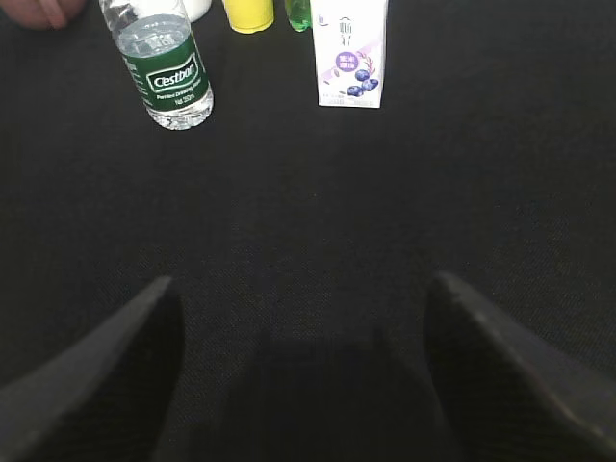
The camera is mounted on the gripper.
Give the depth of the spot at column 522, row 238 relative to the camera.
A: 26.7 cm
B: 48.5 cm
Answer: A
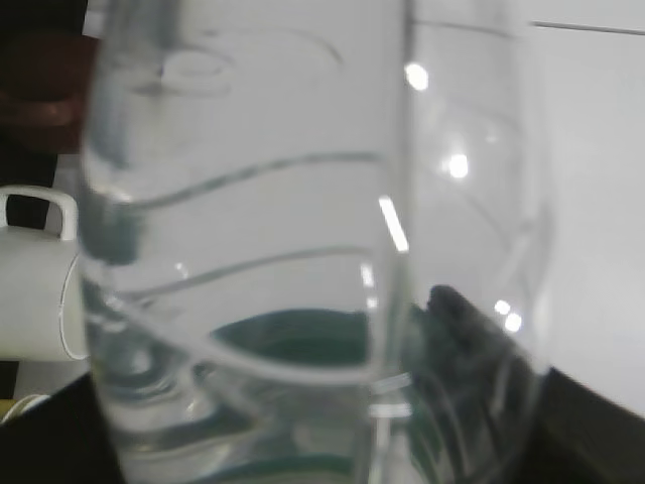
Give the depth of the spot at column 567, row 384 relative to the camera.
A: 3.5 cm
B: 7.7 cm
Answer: B
